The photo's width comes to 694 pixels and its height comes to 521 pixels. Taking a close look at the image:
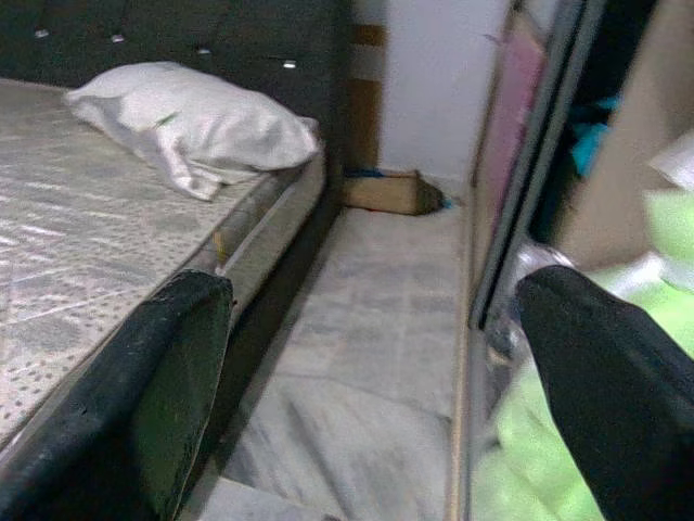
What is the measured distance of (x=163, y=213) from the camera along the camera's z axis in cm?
86.7

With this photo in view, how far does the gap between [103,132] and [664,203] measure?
1232 mm

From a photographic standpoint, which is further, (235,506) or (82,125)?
(82,125)

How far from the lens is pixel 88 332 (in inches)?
23.99

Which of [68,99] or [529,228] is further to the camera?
[68,99]

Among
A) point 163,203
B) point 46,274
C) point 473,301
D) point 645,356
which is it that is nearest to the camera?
point 645,356

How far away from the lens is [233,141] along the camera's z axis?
955 millimetres

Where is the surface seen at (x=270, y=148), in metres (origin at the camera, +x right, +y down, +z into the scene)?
(-0.175, -0.244, 1.003)

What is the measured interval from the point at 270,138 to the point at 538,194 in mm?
583

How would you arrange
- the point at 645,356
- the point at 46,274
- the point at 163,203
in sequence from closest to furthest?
1. the point at 645,356
2. the point at 46,274
3. the point at 163,203

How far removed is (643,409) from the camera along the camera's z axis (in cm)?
6.5

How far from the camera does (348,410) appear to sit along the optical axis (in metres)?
0.963

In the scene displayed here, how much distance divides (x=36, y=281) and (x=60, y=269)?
3.7 cm

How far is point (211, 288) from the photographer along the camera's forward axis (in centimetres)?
8.6

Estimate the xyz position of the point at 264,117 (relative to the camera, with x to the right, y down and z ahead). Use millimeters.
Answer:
(-189, -311, 997)

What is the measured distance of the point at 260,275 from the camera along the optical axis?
98.9 cm

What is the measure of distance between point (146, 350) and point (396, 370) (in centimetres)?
103.0

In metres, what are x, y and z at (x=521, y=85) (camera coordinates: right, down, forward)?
(0.364, -0.358, 0.927)

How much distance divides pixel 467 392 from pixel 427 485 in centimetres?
20.7

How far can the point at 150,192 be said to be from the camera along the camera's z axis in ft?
3.043

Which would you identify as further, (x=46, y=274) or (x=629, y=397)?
(x=46, y=274)

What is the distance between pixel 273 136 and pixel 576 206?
25.94 inches

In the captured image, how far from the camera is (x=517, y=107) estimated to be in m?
0.912
